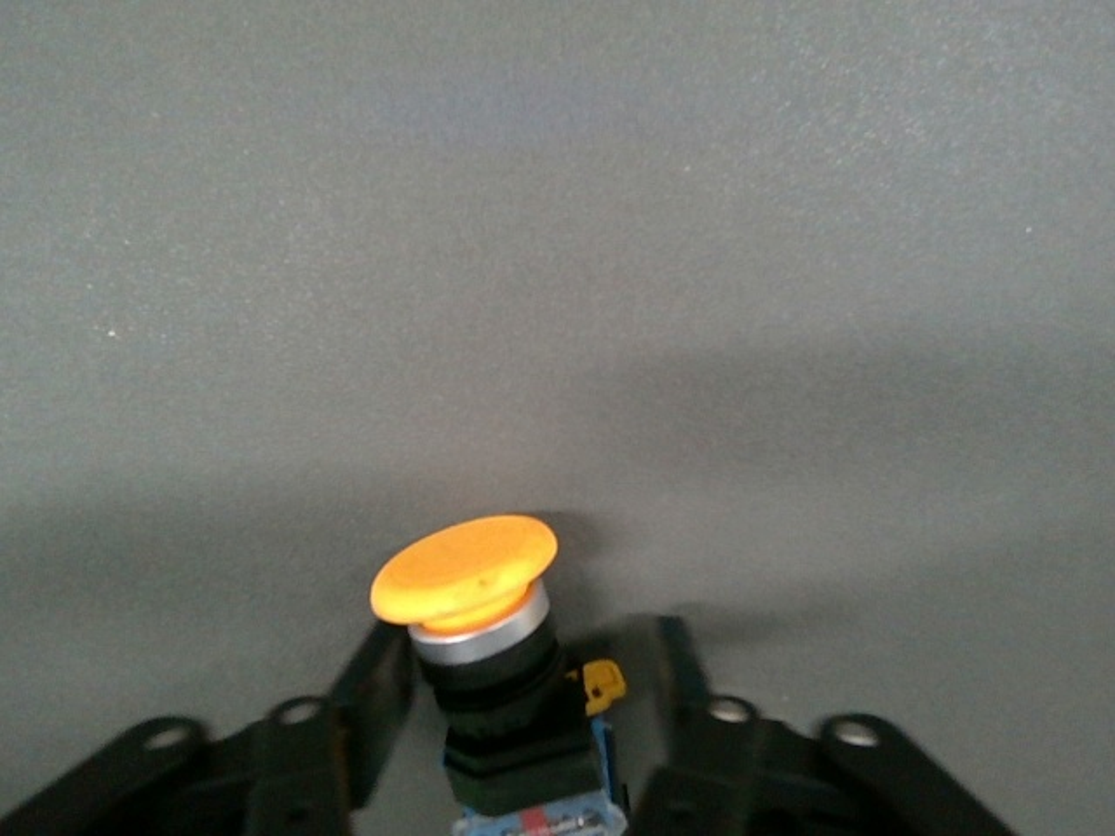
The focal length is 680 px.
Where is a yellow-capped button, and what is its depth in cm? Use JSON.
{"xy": [462, 579], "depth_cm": 13.7}
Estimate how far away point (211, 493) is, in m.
0.157
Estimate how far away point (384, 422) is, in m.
0.155
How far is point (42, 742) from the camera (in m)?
0.165
